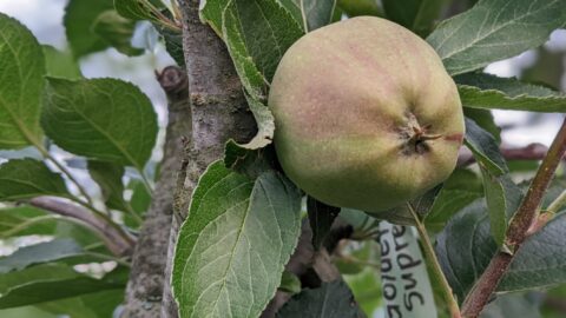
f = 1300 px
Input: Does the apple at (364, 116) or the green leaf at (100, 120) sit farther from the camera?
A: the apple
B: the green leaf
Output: B
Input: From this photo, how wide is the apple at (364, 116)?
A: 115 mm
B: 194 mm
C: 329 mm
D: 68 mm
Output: D
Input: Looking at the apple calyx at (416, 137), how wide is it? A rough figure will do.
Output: 14 mm.
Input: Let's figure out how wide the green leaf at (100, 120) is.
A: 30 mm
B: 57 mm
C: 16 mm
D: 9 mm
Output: B
